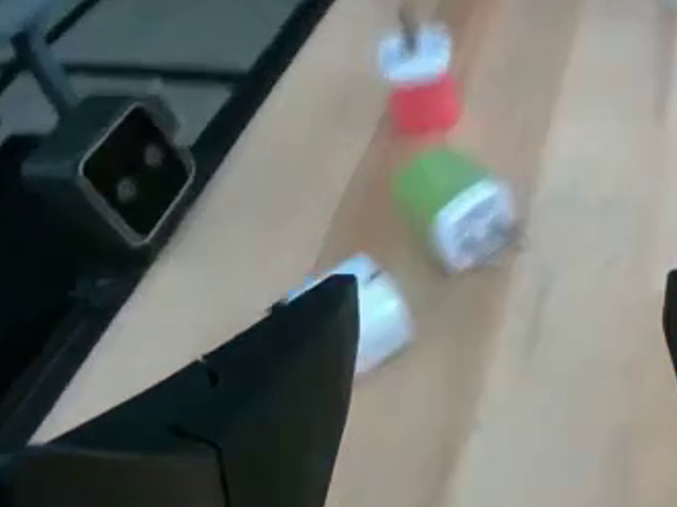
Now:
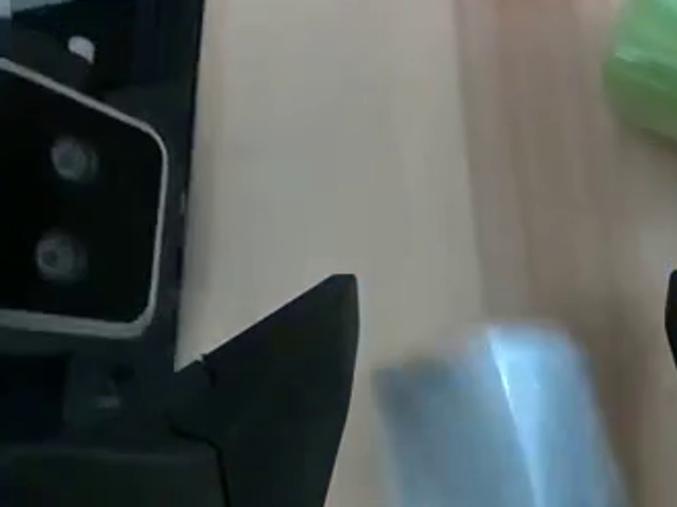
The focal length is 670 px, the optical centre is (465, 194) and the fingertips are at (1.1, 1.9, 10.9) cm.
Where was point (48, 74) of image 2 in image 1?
[160, 119]
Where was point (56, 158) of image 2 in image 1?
[146, 150]
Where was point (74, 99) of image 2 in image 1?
[165, 133]
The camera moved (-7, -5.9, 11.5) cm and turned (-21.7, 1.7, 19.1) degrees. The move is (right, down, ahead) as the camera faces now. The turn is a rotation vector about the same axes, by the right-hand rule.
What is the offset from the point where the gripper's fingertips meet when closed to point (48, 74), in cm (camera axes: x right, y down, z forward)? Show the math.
In image 1: (160, 119)
Lens distortion: small
With the camera's turn undone = (160, 119) rotated by (21.7, -1.7, -19.1) degrees = (53, -34)
Shift in y = -34 - 74 = -108 px
Pixels from centre = -34 - 194 = -228 px
Depth = (focal length * move down - pixels from centre * move ahead) / shift = (670 * (-5.9) - (-228) * 11.5) / (-108) = (-3953 - (-2622)) / (-108) = -1331 / (-108) = 12.3 cm
Right of the camera = (x - centre x) * depth / focal length = (48 - 465) * 12.3 / 670 = -7.7 cm
Down from the camera = (y - centre y) * depth / focal length = (74 - 194) * 12.3 / 670 = -2.2 cm
From the fingertips = (right, down, depth) - fingertips = (-7.7, -2.2, 12.3) - (1.1, 1.9, 10.9) = (-8.8, -4.1, 1.4) cm
Would closing now pinch that exact spot? no
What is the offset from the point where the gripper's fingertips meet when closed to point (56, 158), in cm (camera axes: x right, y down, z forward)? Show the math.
In image 1: (146, 150)
Lens distortion: small
With the camera's turn undone = (146, 150) rotated by (21.7, -1.7, -19.1) degrees = (57, 4)
Shift in y = 4 - 158 = -154 px
Pixels from centre = 4 - 194 = -190 px
Depth = (focal length * move down - pixels from centre * move ahead) / shift = (670 * (-5.9) - (-190) * 11.5) / (-154) = (-3953 - (-2185)) / (-154) = -1768 / (-154) = 11.5 cm
Right of the camera = (x - centre x) * depth / focal length = (56 - 465) * 11.5 / 670 = -7.0 cm
Down from the camera = (y - centre y) * depth / focal length = (158 - 194) * 11.5 / 670 = -0.6 cm
From the fingertips = (right, down, depth) - fingertips = (-7.0, -0.6, 11.5) - (1.1, 1.9, 10.9) = (-8.1, -2.5, 0.6) cm
Would closing now pinch that exact spot? no
